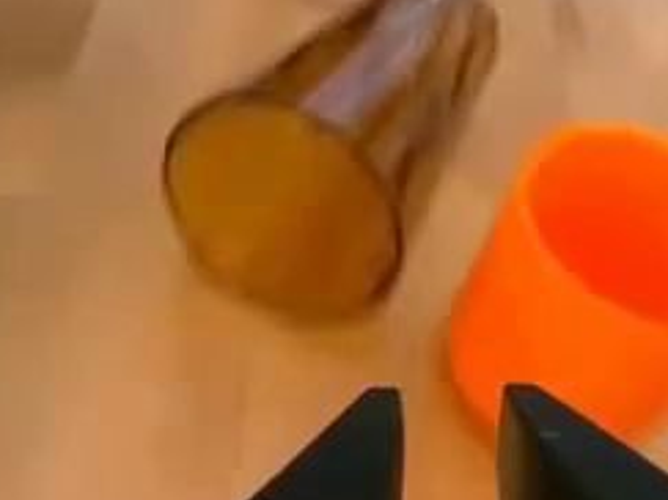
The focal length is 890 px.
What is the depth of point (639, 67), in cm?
48.2
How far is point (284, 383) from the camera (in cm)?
30.6
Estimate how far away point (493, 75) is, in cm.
44.4
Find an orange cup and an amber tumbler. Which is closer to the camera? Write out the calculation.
Orange cup: at (633, 265), depth ≈ 32.0 cm
Amber tumbler: at (303, 155), depth ≈ 28.2 cm
Comparison: 28.2 < 32.0
Answer: amber tumbler
